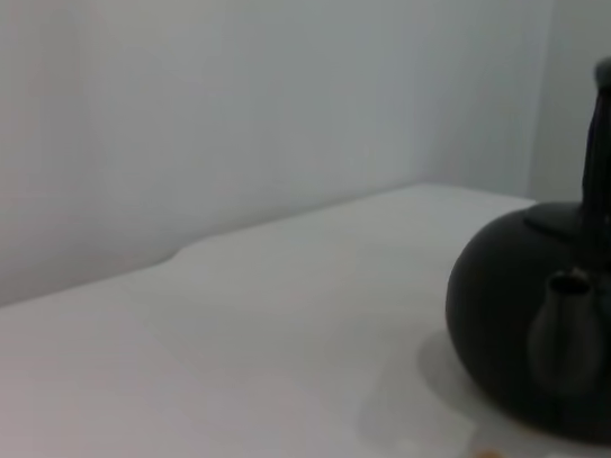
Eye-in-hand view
So how far is the surface at (428, 159) from the surface at (90, 352)?
(A) 50.1 centimetres (B) 12.4 centimetres (C) 24.9 centimetres
Answer:
A
Tell me the distance from the viewpoint to the surface at (428, 159).
(A) 80.6 centimetres (B) 38.9 centimetres
Answer:
A
the camera and the surface at (255, 144) more than 83 centimetres apart?
(A) Yes (B) No
Answer:
B
Tell me how far into the scene the surface at (304, 43) sits, measured from the camera.
(A) 114.2 centimetres (B) 61.9 centimetres
Answer:
B
What's the range from the camera to the surface at (441, 418)?
(A) 24.4 centimetres (B) 36.4 centimetres
Answer:
B
Judging by depth only, is the surface at (90, 352) nearer to the viewer than the surface at (360, 18)?
(A) Yes (B) No
Answer:
A
